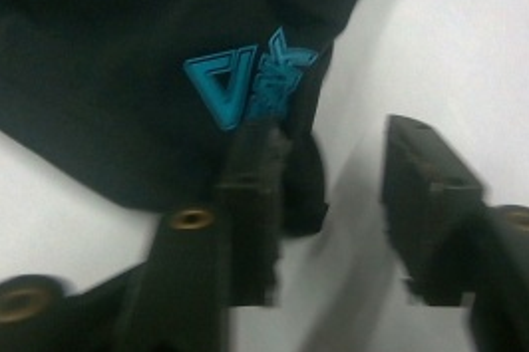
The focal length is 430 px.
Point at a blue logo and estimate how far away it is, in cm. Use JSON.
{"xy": [279, 74], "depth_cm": 11.0}
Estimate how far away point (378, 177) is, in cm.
11.5
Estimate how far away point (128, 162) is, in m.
0.103
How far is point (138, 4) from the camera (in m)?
0.130
